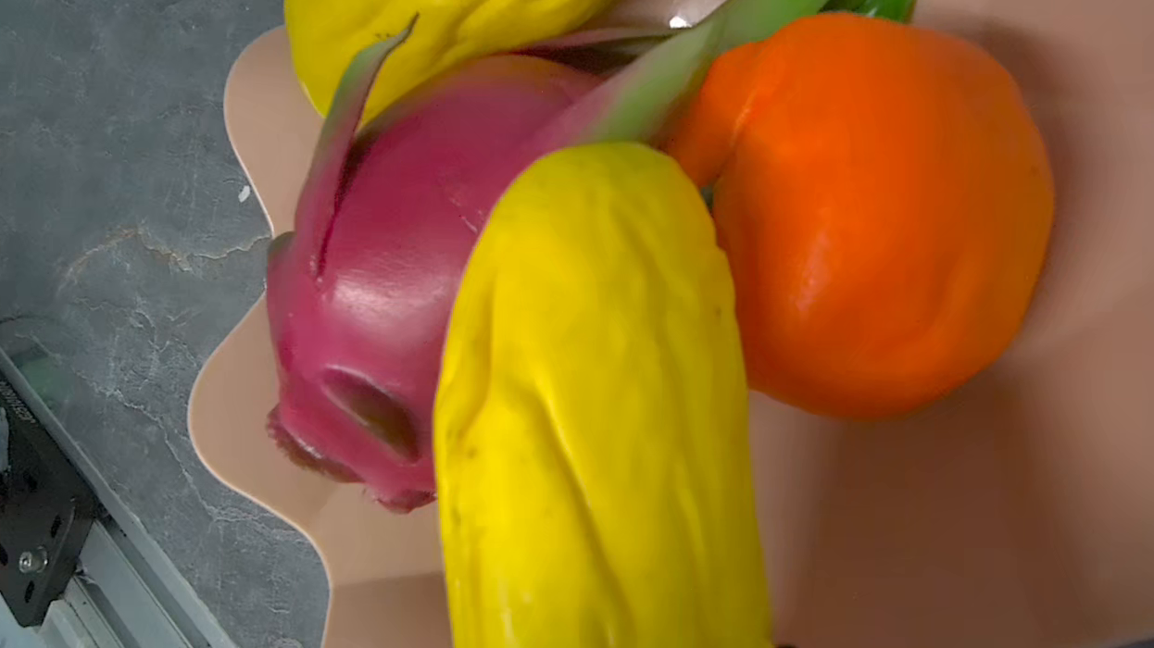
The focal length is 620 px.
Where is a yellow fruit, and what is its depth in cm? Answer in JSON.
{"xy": [592, 406], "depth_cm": 7.2}
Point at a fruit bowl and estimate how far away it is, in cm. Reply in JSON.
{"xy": [1141, 480], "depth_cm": 9.8}
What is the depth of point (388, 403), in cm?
12.5
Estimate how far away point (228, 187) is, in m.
0.297
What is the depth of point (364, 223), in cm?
11.9
